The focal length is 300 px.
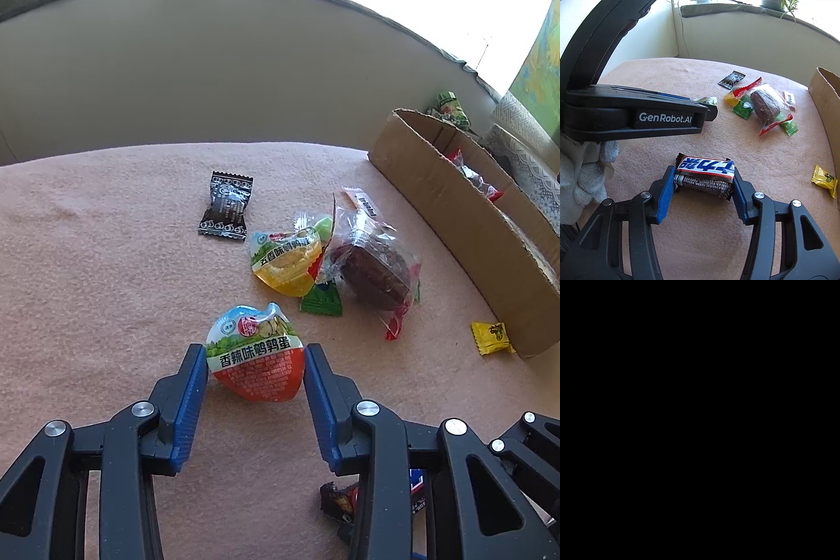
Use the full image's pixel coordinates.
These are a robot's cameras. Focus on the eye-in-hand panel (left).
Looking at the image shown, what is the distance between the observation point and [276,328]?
120 millimetres

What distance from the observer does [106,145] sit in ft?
1.670

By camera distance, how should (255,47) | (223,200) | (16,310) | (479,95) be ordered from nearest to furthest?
1. (16,310)
2. (223,200)
3. (255,47)
4. (479,95)

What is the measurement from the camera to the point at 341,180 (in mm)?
247

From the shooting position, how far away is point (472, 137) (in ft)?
2.466

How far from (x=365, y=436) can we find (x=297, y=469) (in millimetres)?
56

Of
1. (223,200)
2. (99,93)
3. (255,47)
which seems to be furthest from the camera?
(255,47)

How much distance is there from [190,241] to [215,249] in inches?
0.61

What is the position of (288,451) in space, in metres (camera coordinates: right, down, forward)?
(0.005, 0.075, 0.116)

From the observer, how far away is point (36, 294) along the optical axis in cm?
11.6

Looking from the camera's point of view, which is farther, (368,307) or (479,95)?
(479,95)

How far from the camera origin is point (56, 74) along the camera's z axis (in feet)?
1.100

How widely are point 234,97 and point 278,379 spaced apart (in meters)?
0.615

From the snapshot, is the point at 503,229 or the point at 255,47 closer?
the point at 503,229

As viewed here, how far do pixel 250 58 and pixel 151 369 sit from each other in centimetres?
60.6

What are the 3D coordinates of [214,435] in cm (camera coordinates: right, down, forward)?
(-2.6, 6.5, 11.1)

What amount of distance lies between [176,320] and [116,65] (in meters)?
0.540

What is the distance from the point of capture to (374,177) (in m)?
0.268

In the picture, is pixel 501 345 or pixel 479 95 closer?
pixel 501 345

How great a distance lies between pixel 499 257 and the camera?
191 mm

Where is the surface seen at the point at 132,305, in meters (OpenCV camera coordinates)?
(-0.071, 0.013, 0.133)

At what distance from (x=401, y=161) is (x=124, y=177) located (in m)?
0.235

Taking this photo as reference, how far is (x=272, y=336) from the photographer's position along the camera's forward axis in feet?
0.387
